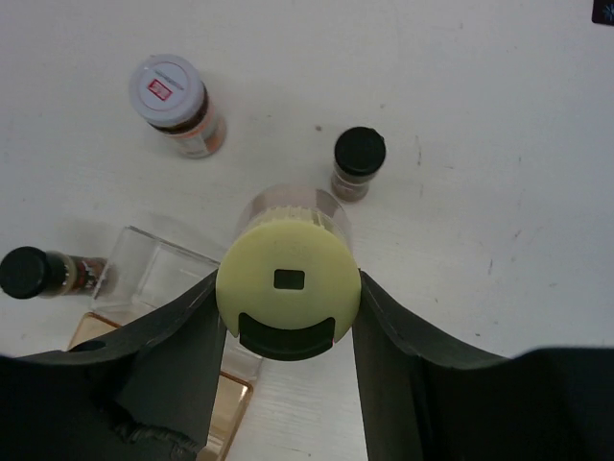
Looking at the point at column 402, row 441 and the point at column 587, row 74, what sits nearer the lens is the point at column 402, row 441.
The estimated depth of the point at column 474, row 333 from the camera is 37.1 centimetres.
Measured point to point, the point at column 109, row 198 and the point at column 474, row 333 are 40.3 centimetres apart.
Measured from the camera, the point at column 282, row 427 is 36.4 centimetres away.
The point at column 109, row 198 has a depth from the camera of 40.1 centimetres.
